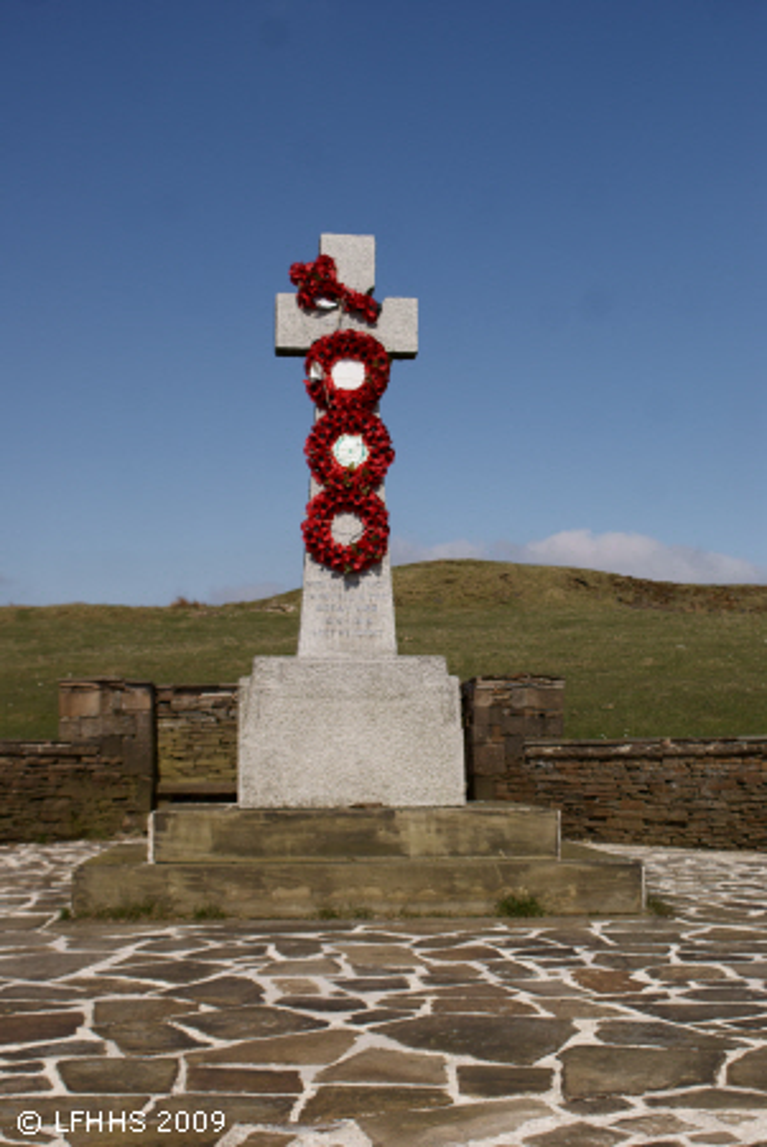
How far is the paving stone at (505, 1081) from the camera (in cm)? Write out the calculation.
Edges: (458, 1081), (552, 1081)
Real size ≈ 36.4 cm
Size in pixels = 552 − 458 = 94 px
Focal length ≈ 1090 px
Distance = focal length × real size / size in pixels = 1090 × 36.4 / 94 = 422.1 cm
